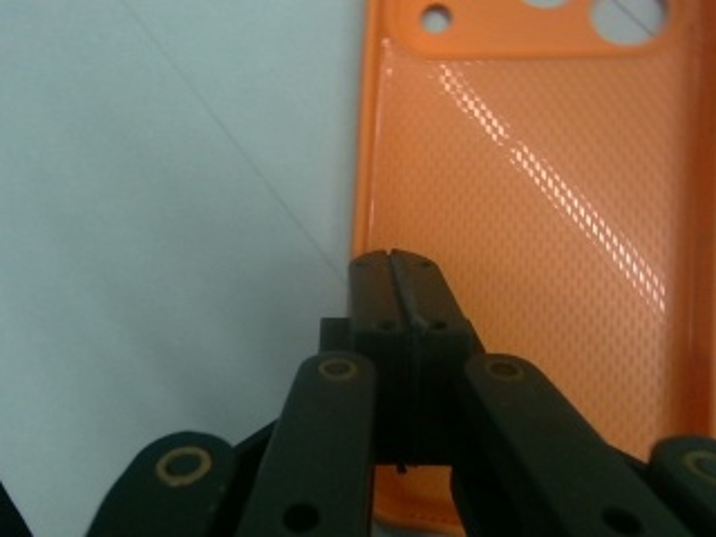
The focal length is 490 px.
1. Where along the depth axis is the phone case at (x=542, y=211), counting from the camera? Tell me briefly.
The phone case at (x=542, y=211) appears at a camera distance of 4.5 inches.
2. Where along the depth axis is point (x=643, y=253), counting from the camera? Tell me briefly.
Point (x=643, y=253) appears at a camera distance of 4.3 inches.
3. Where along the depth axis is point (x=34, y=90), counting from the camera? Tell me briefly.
Point (x=34, y=90) appears at a camera distance of 5.5 inches.
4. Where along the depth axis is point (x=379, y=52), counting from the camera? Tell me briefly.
Point (x=379, y=52) appears at a camera distance of 4.8 inches.
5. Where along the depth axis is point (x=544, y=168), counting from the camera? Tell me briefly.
Point (x=544, y=168) appears at a camera distance of 4.5 inches.
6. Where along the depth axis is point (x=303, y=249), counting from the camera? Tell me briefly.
Point (x=303, y=249) appears at a camera distance of 4.8 inches.
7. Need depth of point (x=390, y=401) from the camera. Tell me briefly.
From the lens, point (x=390, y=401) is about 3.0 inches away.
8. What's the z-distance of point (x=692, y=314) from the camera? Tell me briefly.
Point (x=692, y=314) appears at a camera distance of 4.2 inches.
